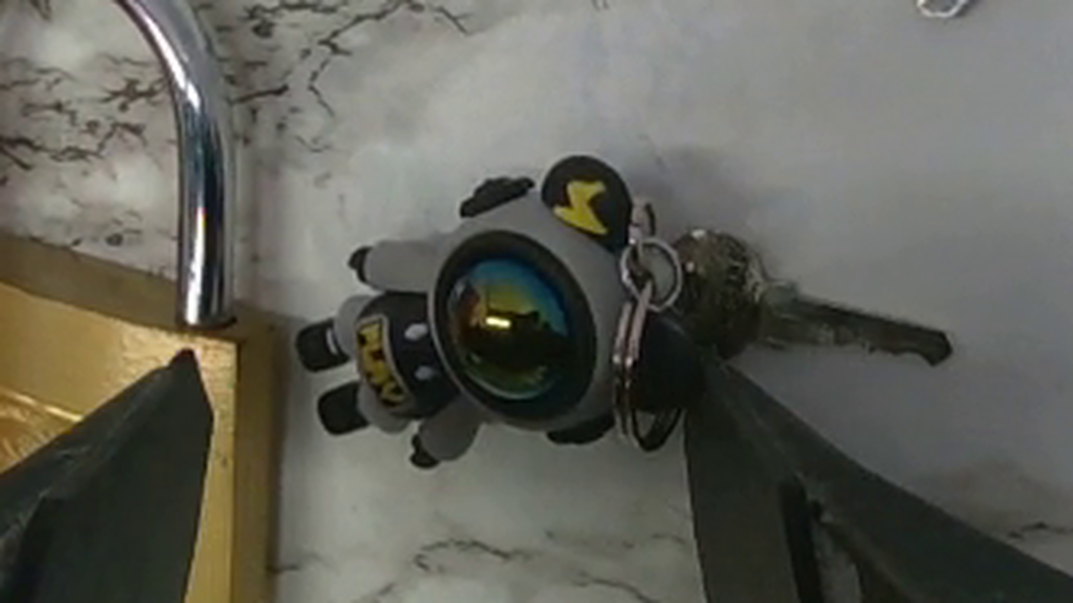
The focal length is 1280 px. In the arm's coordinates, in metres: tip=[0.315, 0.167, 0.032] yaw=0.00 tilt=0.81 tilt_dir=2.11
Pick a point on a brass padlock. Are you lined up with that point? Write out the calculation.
Brass padlock: at (27, 332)
Spot straight below the gripper: (442, 402)
Gap right in the image: about -0.070 m
Gap up in the image: about 0.000 m
Image right, in the arm's axes = (cos(yaw), sin(yaw)) = (cos(0.00), sin(0.00)) = (1.000, 0.000)
Image up, in the arm's axes = (-sin(yaw), cos(yaw)) = (0.000, 1.000)
Move = gap right * image right + gap up * image up = -0.070 * (1.000, 0.000) + 0.000 * (0.000, 1.000) = (-0.070, 0.000) m
Target = tip + move = (0.315, 0.167) + (-0.070, 0.000) = (0.245, 0.167) m
Distance to move = sqrt((-0.070)^2 + 0.000^2) = 0.070 m
Lined up (within 0.02 m)? 0.070 >= 0.02, so no
